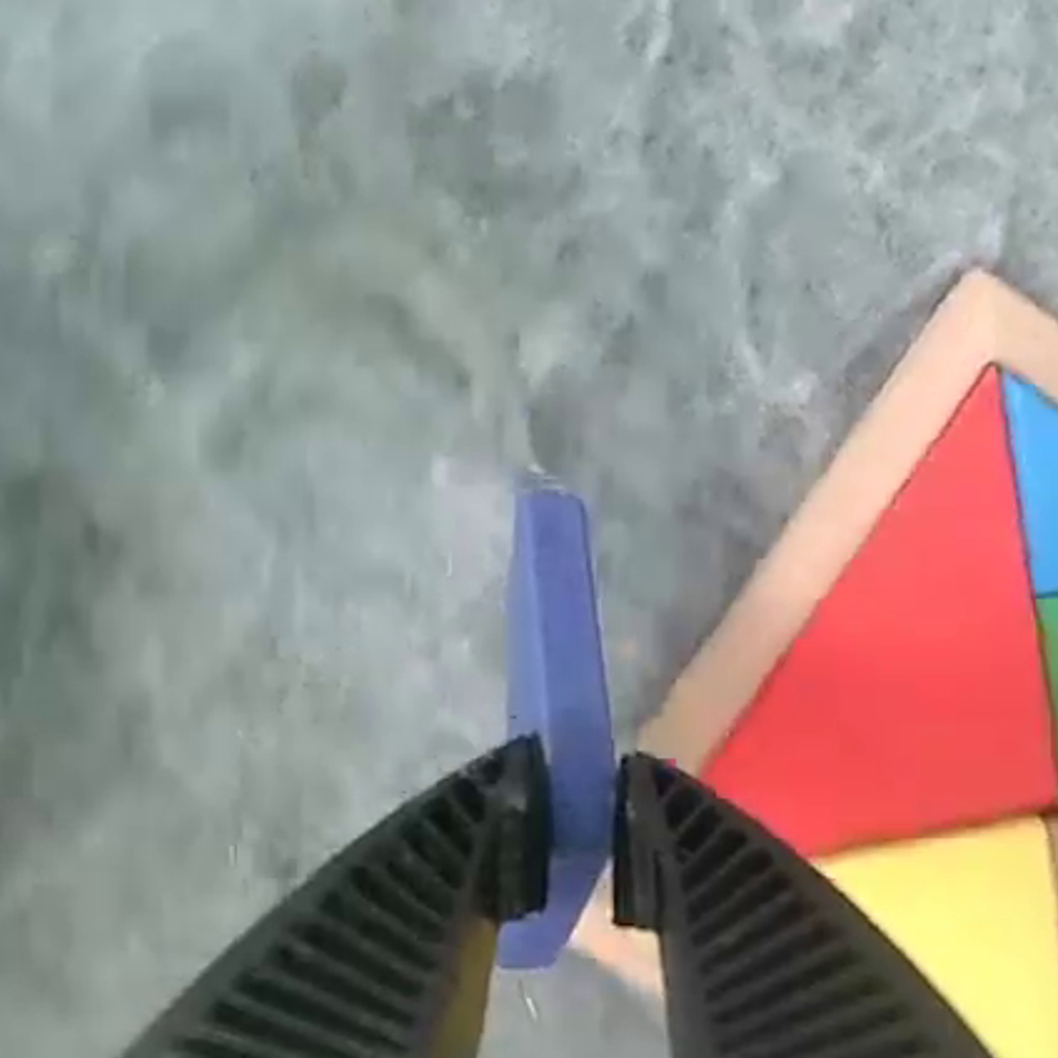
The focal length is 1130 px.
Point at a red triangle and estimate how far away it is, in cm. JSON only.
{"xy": [899, 722], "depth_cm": 17.6}
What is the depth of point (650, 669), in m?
0.183
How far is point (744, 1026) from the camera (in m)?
0.088
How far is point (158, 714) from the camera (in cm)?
18.2
